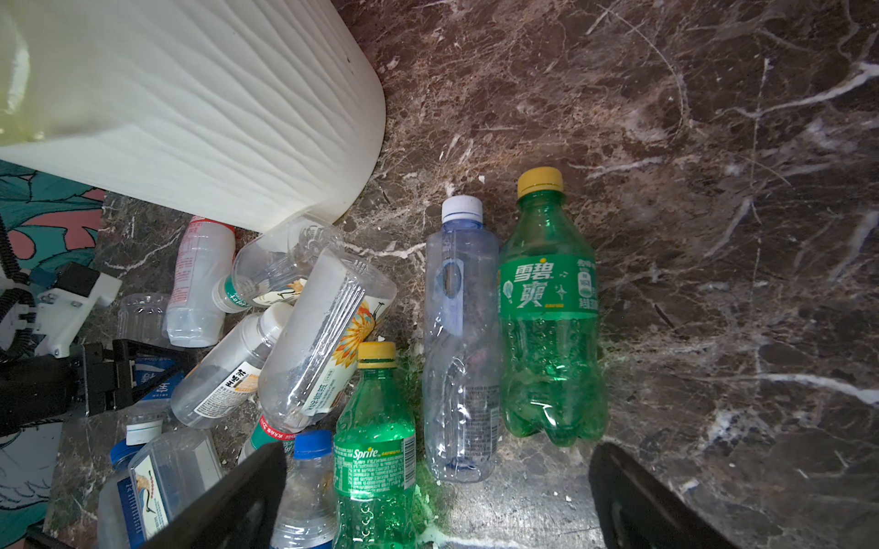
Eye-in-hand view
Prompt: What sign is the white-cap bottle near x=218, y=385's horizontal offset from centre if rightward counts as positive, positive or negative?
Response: Negative.

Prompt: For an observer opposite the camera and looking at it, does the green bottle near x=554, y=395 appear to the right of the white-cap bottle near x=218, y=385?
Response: No.

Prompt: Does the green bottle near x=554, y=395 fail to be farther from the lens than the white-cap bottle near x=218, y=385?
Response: Yes.

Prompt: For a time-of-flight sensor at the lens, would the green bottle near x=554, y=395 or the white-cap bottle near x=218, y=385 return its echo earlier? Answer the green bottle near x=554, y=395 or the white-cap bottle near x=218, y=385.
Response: The green bottle.

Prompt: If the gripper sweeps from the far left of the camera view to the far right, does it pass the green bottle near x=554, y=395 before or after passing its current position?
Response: After.

